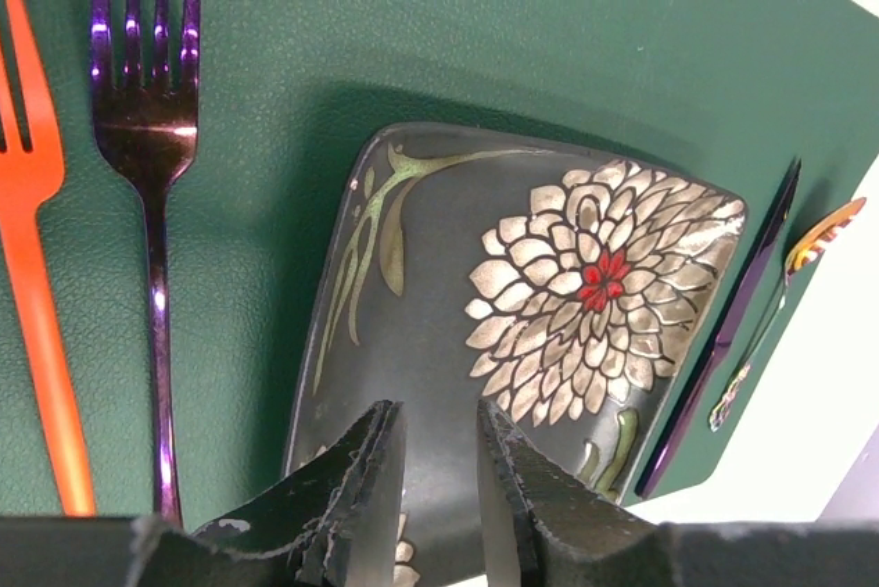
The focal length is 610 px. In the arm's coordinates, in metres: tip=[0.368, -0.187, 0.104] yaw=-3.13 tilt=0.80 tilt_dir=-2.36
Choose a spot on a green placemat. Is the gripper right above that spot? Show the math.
Green placemat: pixel (716, 86)
Spot straight below the gripper: (350, 355)
Offset right in the picture ≈ 0.162 m
Offset up in the picture ≈ 0.080 m
Picture right, in the arm's axes = (cos(yaw), sin(yaw)) = (cos(-3.13), sin(-3.13)) = (-1.000, -0.012)
Picture up, in the arm's axes = (-sin(yaw), cos(yaw)) = (0.012, -1.000)
Move = offset right * picture right + offset up * picture up = 0.162 * (-1.000, -0.012) + 0.080 * (0.012, -1.000) = (-0.161, -0.082) m
Target = tip + move = (0.368, -0.187) + (-0.161, -0.082) = (0.207, -0.269) m
Length of the move = sqrt((-0.161)^2 + (-0.082)^2) = 0.181 m
Lined up (within 0.02 m)? 0.181 >= 0.02, so no
